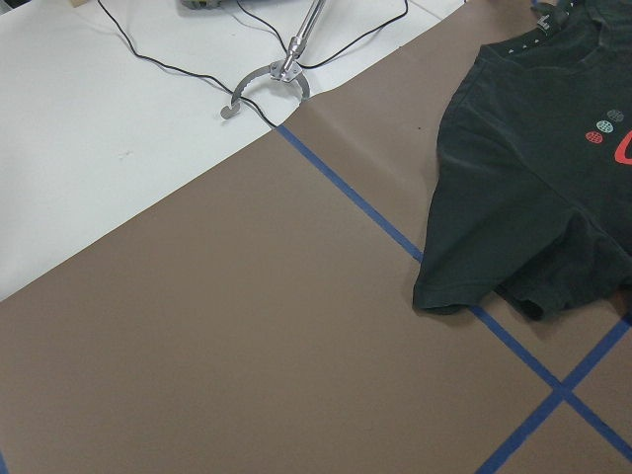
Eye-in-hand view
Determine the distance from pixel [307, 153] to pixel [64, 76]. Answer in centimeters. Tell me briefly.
The distance is about 52.1 cm.

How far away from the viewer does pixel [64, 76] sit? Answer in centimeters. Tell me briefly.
78.0 cm, roughly.

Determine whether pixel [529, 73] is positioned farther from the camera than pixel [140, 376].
Yep.

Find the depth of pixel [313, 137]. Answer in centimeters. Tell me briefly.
53.9 cm from the camera.

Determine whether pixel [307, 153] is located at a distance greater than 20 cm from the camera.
Yep.

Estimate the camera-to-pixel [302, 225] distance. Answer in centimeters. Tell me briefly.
48.2 cm, roughly.

